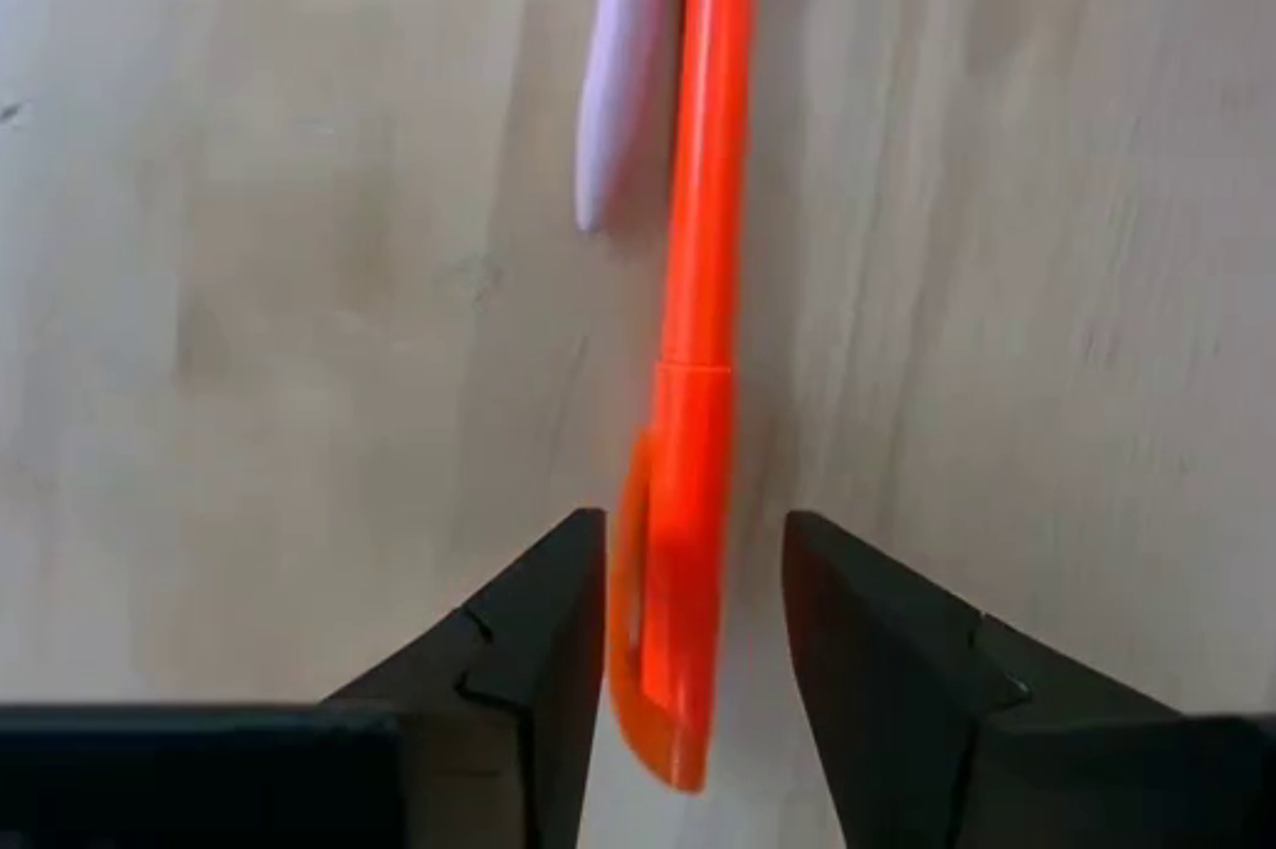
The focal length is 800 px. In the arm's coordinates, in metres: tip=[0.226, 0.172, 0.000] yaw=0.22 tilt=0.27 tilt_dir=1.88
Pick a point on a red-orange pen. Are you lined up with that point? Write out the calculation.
Red-orange pen: at (692, 331)
Spot straight below the gripper: (708, 551)
Gap right in the image ≈ -0.003 m
Gap up in the image ≈ 0.029 m
Image right, in the arm's axes = (cos(yaw), sin(yaw)) = (cos(0.22), sin(0.22)) = (0.976, 0.218)
Image up, in the arm's axes = (-sin(yaw), cos(yaw)) = (-0.218, 0.976)
Move = gap right * image right + gap up * image up = -0.003 * (0.976, 0.218) + 0.029 * (-0.218, 0.976) = (-0.009, 0.028) m
Target = tip + move = (0.226, 0.172) + (-0.009, 0.028) = (0.217, 0.200) m
Distance to move = sqrt((-0.009)^2 + 0.028^2) = 0.029 m
Lined up (within 0.02 m)? 0.029 >= 0.02, so no
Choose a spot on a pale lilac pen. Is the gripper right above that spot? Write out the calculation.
Pale lilac pen: at (618, 85)
Spot straight below the gripper: (708, 551)
Gap right in the image ≈ -0.012 m
Gap up in the image ≈ 0.061 m
Image right, in the arm's axes = (cos(yaw), sin(yaw)) = (cos(0.22), sin(0.22)) = (0.976, 0.218)
Image up, in the arm's axes = (-sin(yaw), cos(yaw)) = (-0.218, 0.976)
Move = gap right * image right + gap up * image up = -0.012 * (0.976, 0.218) + 0.061 * (-0.218, 0.976) = (-0.025, 0.057) m
Target = tip + move = (0.226, 0.172) + (-0.025, 0.057) = (0.201, 0.229) m
Distance to move = sqrt((-0.025)^2 + 0.057^2) = 0.062 m
Lined up (within 0.02 m)? 0.062 >= 0.02, so no
